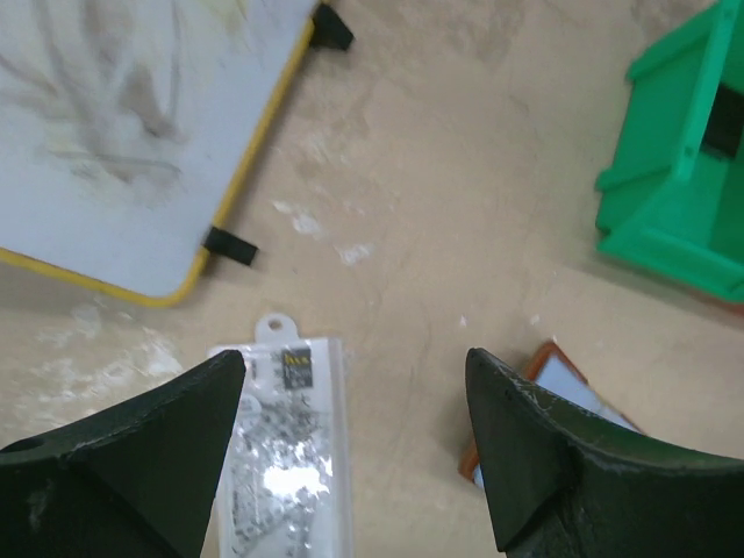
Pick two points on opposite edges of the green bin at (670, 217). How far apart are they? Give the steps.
Actual size ≈ 16.6 cm
Edge pixels: (670, 33), (670, 277)
Apparent size = 277 − 33 = 244 px
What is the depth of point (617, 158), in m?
0.331
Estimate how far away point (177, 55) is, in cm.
22.3
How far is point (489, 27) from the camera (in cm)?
32.1
